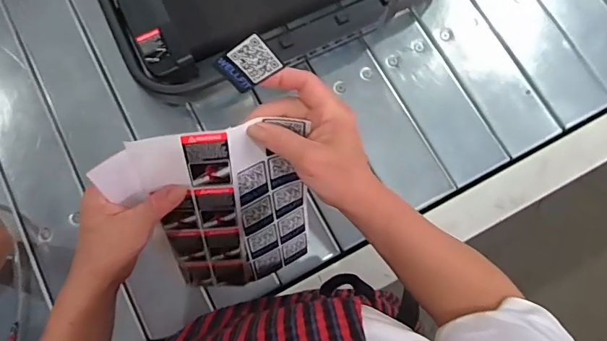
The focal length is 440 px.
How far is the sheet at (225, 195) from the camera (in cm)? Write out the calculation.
Edge pixels: (94, 186), (304, 186)
Real size ≈ 20.9 cm
Size in pixels = 304 - 94 = 210 px
Distance from the camera = focal length * real size / size in pixels = 440 * 20.9 / 210 = 43.8 cm
